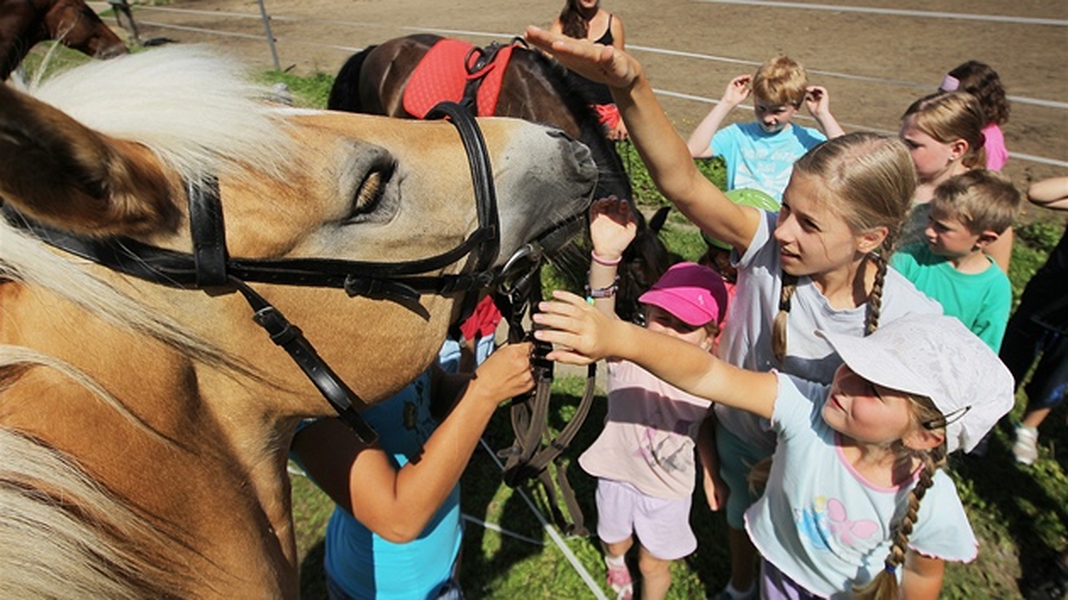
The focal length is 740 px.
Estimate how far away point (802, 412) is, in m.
1.107
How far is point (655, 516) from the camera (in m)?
1.430
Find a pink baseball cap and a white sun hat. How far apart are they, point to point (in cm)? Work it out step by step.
Pink baseball cap: pixel (690, 294), depth ≈ 133.9 cm
White sun hat: pixel (934, 372), depth ≈ 94.2 cm
Gap in the image plane ≈ 24.7 cm
Depth gap = 133.9 − 94.2 = 39.7 cm
Straight-line distance = √(gap in the image plane² + depth gap²) = √(24.7² + 39.7²) = 46.8 cm
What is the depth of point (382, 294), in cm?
87.3
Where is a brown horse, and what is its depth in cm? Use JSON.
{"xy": [524, 102], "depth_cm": 237.1}
